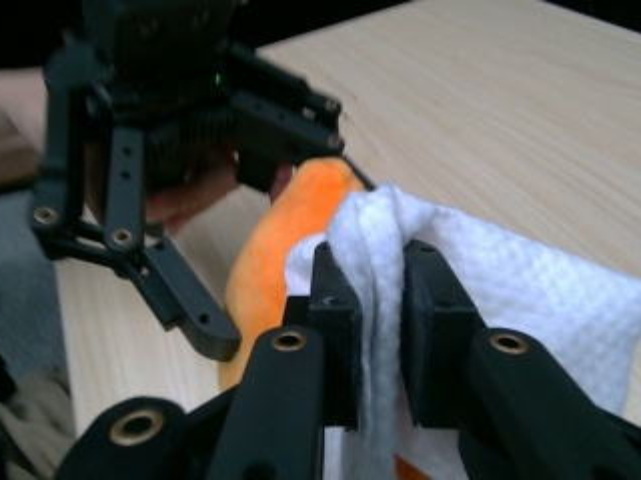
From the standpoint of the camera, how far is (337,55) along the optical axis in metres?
0.50

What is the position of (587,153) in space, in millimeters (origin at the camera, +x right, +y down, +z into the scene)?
(208, -68, 332)

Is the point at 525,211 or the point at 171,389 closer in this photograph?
the point at 171,389

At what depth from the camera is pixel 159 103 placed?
0.522 feet

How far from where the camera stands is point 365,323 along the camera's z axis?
3.18 inches

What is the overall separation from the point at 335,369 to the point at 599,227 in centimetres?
27.6

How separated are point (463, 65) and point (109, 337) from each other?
0.41m

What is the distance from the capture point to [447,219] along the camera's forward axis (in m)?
0.11

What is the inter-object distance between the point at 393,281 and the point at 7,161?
258 mm

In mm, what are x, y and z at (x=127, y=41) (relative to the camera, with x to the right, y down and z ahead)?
(-67, -69, 151)

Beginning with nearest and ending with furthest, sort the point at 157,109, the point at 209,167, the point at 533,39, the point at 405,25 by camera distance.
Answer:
the point at 157,109, the point at 209,167, the point at 533,39, the point at 405,25

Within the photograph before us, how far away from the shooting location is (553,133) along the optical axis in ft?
1.16

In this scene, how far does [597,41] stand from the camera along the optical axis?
45.5 cm

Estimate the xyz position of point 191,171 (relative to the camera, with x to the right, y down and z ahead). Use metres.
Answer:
(-0.058, -0.031, 0.198)

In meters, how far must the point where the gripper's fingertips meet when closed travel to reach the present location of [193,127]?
0.11

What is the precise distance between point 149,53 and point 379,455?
15.5cm

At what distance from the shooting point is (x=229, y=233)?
315 millimetres

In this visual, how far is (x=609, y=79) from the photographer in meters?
0.40

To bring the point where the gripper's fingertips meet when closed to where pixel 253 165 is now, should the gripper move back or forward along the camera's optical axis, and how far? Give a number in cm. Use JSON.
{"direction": "forward", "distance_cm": 7.9}

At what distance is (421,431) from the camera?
81mm

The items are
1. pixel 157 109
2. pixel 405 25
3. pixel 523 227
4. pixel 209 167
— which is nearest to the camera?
pixel 157 109

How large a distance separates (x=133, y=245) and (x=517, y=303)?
0.11 metres

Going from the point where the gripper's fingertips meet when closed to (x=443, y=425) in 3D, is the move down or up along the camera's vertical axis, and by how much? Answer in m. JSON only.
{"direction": "down", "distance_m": 0.025}

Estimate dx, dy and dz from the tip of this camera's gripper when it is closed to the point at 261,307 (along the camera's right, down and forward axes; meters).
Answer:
(-0.027, 0.011, 0.002)

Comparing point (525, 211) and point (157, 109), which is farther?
point (525, 211)

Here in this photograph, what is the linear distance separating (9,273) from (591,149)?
1473 millimetres

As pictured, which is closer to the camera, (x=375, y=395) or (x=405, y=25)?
(x=375, y=395)
